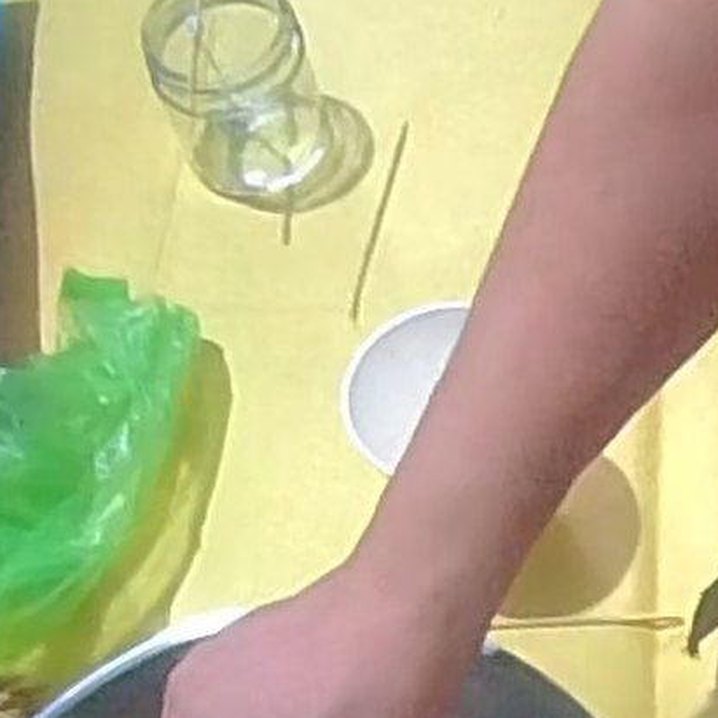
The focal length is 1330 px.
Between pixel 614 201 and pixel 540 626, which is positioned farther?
pixel 540 626

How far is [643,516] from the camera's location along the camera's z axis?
0.513 meters

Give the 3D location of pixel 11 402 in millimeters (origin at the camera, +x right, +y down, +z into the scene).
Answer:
(-141, 18, 558)

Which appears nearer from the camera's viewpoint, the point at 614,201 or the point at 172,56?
the point at 614,201

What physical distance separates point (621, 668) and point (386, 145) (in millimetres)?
282

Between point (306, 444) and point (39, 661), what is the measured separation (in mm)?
140

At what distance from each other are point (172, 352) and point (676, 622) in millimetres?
234

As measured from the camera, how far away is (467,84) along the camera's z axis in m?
0.666

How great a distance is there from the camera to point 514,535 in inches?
12.75

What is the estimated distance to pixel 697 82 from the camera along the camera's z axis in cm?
28.8

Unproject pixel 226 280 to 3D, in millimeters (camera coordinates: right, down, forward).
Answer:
(-60, -36, 626)

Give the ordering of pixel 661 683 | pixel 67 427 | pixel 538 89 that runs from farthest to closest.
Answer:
pixel 538 89 > pixel 67 427 > pixel 661 683

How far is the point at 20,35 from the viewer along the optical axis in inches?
28.95

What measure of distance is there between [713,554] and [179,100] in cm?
30.0

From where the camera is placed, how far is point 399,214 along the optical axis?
2.067 feet

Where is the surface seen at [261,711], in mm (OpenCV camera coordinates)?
(-25, 89, 334)

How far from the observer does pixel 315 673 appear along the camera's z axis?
33.0 cm

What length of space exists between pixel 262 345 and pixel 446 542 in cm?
28.8

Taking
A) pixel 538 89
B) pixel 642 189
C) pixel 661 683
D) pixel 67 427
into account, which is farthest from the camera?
pixel 538 89

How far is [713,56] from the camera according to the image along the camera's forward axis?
28.5 cm

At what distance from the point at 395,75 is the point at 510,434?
0.384 m

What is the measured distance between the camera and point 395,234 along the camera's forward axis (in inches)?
24.47
